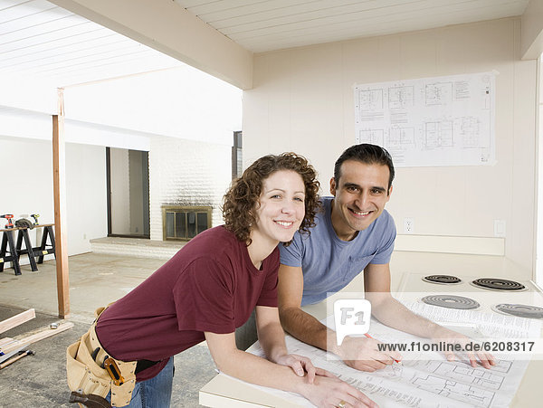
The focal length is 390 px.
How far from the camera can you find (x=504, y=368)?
1001 millimetres

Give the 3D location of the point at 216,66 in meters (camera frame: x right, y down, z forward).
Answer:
(-0.38, -0.95, 2.74)

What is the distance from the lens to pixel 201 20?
2.54 metres

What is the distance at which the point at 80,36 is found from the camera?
112 inches

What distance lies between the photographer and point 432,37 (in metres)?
2.66

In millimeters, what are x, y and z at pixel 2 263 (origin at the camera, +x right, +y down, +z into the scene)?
(-4745, 1053, 6961)

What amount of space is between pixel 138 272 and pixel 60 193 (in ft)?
8.91

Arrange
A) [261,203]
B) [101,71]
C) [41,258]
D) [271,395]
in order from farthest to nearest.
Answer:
[41,258], [101,71], [261,203], [271,395]

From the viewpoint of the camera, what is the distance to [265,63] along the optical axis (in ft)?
10.3

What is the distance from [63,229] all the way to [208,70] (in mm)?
2924

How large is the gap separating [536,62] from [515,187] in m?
0.78

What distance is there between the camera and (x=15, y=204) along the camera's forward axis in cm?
733

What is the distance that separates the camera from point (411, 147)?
8.93 ft

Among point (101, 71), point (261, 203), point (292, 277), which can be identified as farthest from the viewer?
point (101, 71)

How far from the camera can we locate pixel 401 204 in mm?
2770

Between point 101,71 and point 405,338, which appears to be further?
point 101,71

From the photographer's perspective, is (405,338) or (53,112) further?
(53,112)

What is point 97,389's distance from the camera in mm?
1271

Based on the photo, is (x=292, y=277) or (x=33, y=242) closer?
(x=292, y=277)

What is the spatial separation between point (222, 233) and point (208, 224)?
288 inches

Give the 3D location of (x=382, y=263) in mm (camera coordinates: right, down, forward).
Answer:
(448, 241, 1596)

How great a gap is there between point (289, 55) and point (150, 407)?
255 cm

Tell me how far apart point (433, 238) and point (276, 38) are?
180 cm
